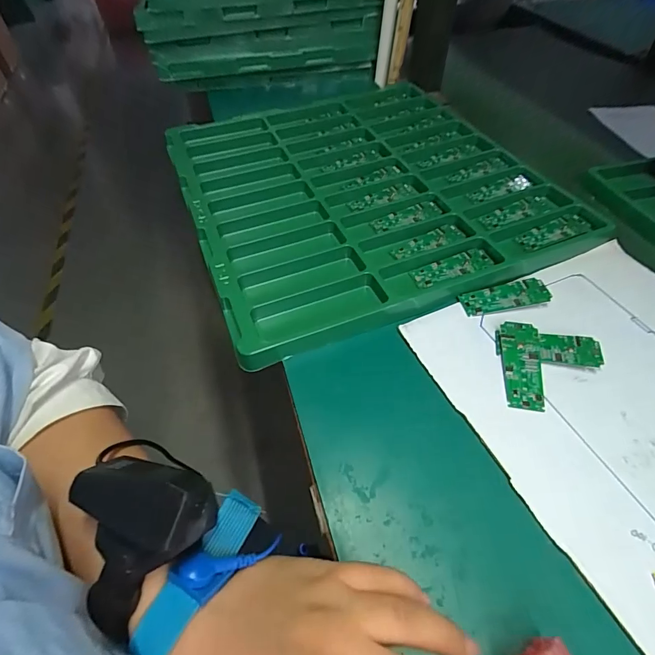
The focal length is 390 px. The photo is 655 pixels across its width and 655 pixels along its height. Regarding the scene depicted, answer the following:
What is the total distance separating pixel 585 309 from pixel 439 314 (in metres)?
0.121

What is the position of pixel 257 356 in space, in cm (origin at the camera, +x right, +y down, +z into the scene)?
(-5.3, 2.2, 29.7)

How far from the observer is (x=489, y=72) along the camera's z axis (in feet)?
2.017

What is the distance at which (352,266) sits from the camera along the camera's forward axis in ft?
1.250

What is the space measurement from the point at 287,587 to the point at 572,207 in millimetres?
411

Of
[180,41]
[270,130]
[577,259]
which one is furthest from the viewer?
[180,41]

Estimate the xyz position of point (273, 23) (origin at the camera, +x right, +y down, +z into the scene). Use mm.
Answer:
(-79, -446, 579)

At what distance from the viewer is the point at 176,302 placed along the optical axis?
1680mm

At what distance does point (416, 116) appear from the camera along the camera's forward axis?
53.0cm

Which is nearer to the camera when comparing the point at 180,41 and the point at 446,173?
the point at 446,173

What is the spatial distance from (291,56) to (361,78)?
117 millimetres

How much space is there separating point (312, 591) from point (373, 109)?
1.852 feet

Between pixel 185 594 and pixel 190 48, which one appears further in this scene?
pixel 190 48

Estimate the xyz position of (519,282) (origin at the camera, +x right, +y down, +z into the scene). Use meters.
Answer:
(0.167, -0.039, 0.343)

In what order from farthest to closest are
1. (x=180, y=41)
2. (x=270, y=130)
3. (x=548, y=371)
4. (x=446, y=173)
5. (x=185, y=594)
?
1. (x=180, y=41)
2. (x=270, y=130)
3. (x=446, y=173)
4. (x=548, y=371)
5. (x=185, y=594)

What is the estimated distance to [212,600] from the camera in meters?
0.185

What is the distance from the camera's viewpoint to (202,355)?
1.290 m

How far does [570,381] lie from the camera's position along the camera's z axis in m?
0.289

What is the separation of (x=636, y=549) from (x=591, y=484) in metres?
0.037

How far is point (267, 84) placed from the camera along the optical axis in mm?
647

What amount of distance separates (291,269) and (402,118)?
31.0cm

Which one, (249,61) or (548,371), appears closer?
(548,371)

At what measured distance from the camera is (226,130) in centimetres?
52.9
